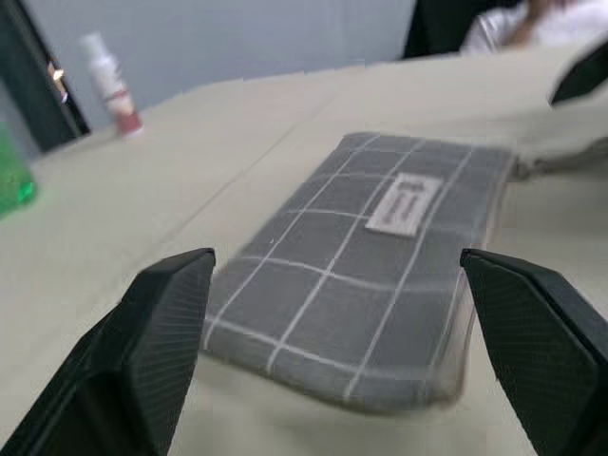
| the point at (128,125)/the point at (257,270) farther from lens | the point at (128,125) |
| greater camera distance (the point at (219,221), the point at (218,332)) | the point at (219,221) |
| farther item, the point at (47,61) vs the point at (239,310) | the point at (47,61) |
